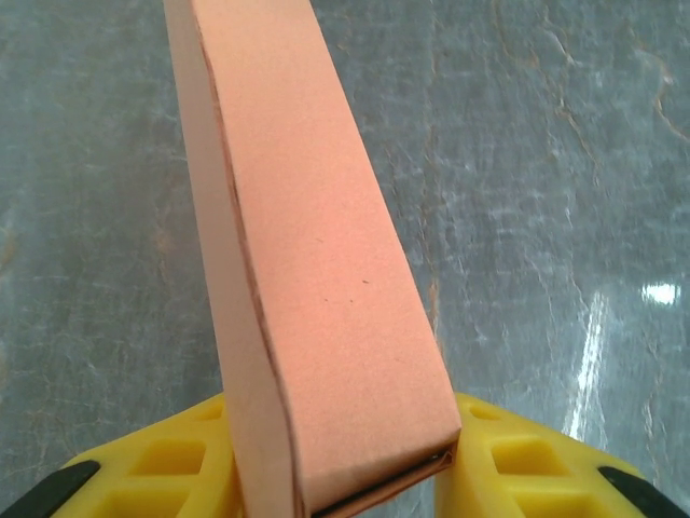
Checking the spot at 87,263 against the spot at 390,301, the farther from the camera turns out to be the spot at 87,263.
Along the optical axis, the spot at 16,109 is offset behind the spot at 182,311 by 5.9 centimeters.
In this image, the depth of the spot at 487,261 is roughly 25.2 centimeters.
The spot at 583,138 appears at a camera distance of 28.0 centimeters.
